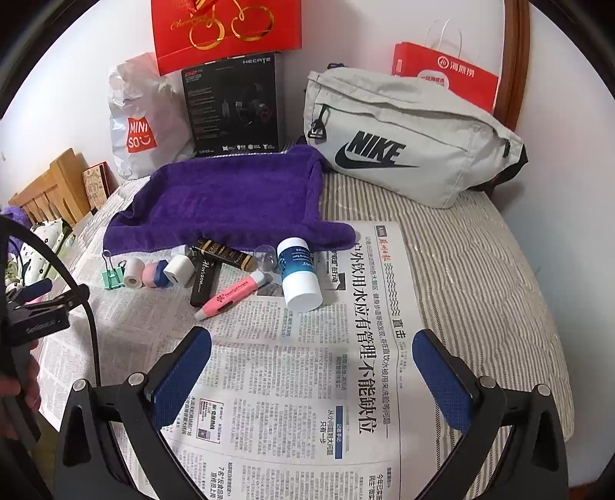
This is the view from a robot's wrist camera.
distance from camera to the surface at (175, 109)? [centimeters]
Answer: Approx. 37.9 centimeters.
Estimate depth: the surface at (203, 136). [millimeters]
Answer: Approx. 450 millimeters.
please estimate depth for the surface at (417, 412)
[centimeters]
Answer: Approx. 16.4 centimeters.
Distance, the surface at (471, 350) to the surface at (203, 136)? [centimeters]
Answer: Approx. 62.4 centimeters.
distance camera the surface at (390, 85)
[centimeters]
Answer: Approx. 30.2 centimeters.
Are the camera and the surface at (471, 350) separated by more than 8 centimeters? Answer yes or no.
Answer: Yes.
